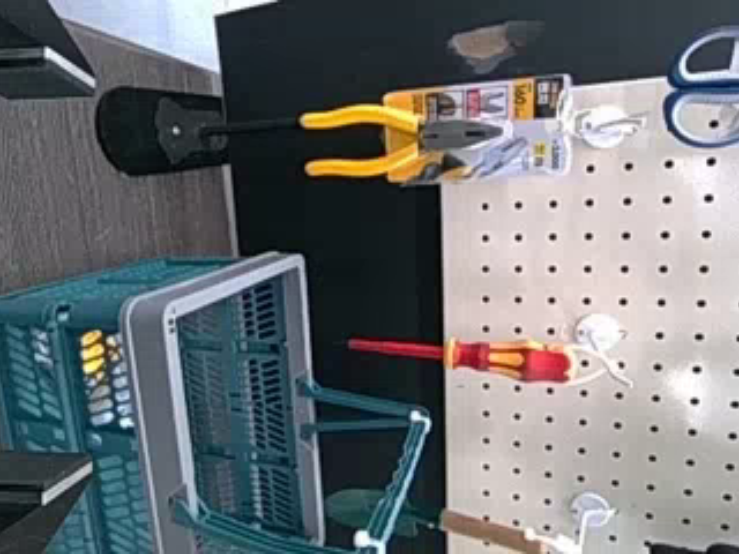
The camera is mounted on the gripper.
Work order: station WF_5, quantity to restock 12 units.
### At what distance from the camera does the spot at pixel 105,137 appear (cm)? A rough figure will do. Tell me briefly.
About 41 centimetres from the camera.

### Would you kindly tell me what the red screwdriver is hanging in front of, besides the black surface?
A white pegboard.

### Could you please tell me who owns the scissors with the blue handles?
I can't tell from the photo.

### how far is it the spot at pixel 548,116 to the pliers at pixel 396,146
In cm, please. A rough figure will do. Tell me briefly.
Close to 11 centimetres.

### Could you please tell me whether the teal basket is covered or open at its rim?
The teal basket is open at its rim.

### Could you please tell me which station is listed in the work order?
WF_5.

### The pliers at pixel 396,146: less than 98 centimetres from camera? Answer yes or no.
Yes.

### Tell me how much more distant the spot at pixel 359,478 is than the spot at pixel 548,116. In cm, please. A rough figure will do. Tell me briefly.
It's 24 centimetres deeper.

